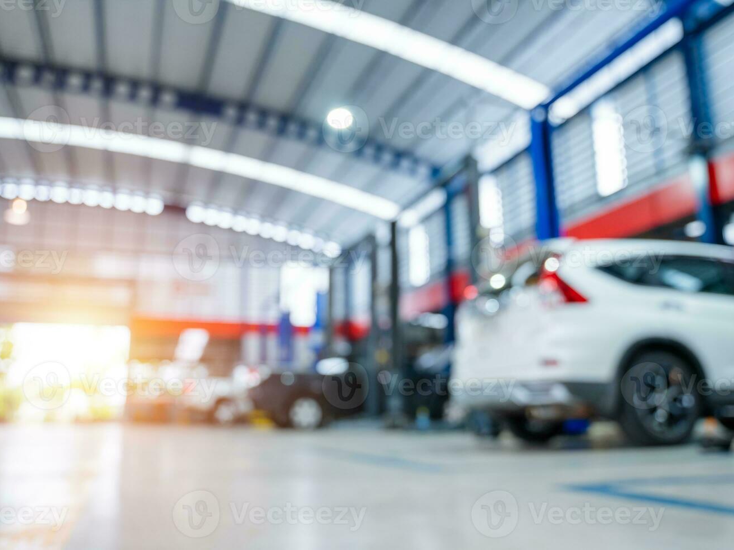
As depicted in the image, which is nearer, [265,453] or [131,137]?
[265,453]

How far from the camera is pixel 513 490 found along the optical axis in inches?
87.1

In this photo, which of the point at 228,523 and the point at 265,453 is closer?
the point at 228,523

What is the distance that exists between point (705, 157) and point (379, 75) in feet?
26.8

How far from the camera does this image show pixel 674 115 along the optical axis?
10190mm

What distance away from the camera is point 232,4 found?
43.4 ft

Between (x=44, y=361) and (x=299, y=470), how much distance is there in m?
4.20

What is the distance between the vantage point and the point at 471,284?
27.8 ft

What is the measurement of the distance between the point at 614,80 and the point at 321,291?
10.6 meters

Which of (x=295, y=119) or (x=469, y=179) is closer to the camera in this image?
(x=469, y=179)

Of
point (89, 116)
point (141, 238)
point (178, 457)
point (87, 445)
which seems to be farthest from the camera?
point (141, 238)

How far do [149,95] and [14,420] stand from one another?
429 inches

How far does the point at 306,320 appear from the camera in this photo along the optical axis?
65.7ft

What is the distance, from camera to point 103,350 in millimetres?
13316

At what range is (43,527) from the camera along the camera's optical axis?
4.99ft

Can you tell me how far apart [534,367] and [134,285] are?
20477 millimetres

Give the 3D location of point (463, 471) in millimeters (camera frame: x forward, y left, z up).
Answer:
(3031, -470, -962)

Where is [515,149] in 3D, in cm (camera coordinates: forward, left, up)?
(1565, -375, 319)

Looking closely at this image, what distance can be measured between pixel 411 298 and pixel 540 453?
1589cm

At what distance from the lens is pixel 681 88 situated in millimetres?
10002

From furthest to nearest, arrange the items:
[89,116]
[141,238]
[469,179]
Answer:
[141,238], [89,116], [469,179]

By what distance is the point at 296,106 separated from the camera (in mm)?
17609

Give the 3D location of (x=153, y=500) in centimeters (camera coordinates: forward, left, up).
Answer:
(203, 69, -73)
